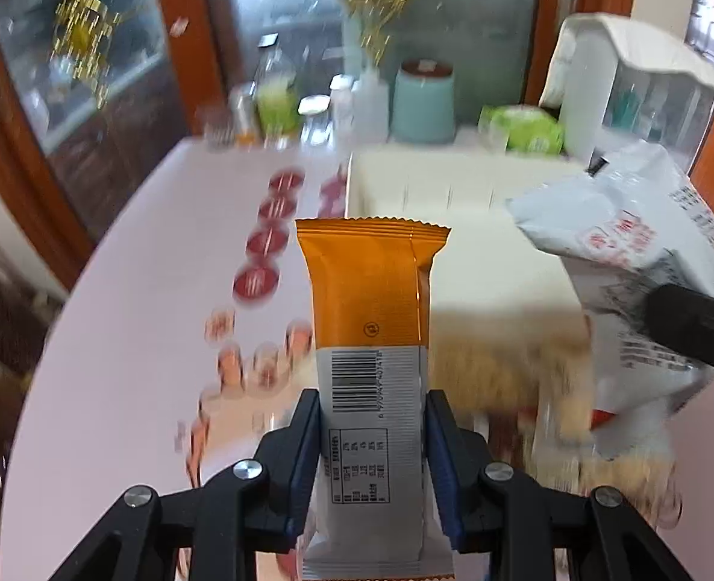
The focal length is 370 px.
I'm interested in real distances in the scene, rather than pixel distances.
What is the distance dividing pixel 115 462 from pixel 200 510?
348 mm

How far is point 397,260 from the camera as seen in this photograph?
0.121 metres

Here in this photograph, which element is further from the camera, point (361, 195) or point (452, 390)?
point (361, 195)

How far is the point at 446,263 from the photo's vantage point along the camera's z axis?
1.420 ft

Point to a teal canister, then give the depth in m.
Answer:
[424, 104], 0.548 m

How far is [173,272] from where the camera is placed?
17.87 inches

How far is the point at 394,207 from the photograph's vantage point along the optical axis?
0.495 m

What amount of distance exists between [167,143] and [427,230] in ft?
2.926

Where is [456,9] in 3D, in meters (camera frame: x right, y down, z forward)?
(0.173, -0.506, 0.508)

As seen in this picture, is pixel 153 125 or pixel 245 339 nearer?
pixel 245 339

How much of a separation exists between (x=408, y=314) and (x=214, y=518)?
0.270 ft

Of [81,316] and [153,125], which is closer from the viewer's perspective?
[81,316]

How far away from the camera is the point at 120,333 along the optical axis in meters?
0.397

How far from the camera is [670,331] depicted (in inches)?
3.29

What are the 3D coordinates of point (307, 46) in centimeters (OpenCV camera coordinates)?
(-9.4, -45.6, 57.9)

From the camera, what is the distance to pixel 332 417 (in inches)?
4.37

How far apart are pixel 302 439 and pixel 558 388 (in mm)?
253

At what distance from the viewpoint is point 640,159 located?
9.8 cm

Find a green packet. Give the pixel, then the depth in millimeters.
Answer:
[526, 128], 541 millimeters
